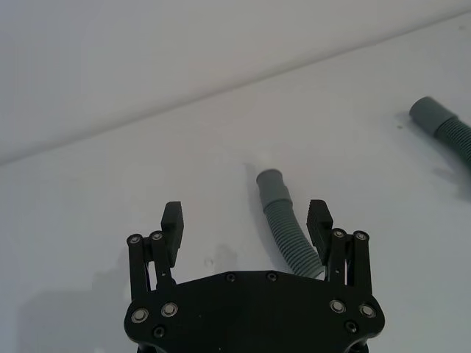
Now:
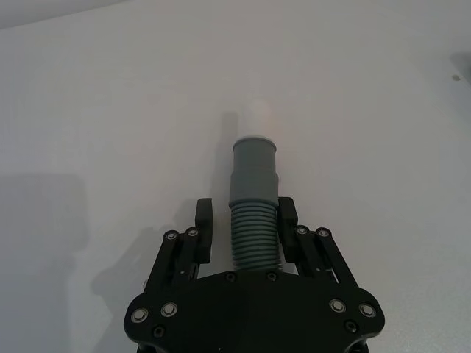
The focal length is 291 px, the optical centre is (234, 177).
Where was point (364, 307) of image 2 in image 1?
on the gripper
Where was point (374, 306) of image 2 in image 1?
on the gripper
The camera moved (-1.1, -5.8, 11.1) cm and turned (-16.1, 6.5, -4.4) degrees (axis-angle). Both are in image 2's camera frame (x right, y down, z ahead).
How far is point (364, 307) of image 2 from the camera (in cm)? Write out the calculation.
Same point in image 1: it moves with the camera, so can't triangulate
Estimated depth ≈ 10.6 cm
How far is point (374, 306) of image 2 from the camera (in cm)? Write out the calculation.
Same point in image 1: it moves with the camera, so can't triangulate
Estimated depth ≈ 10.6 cm
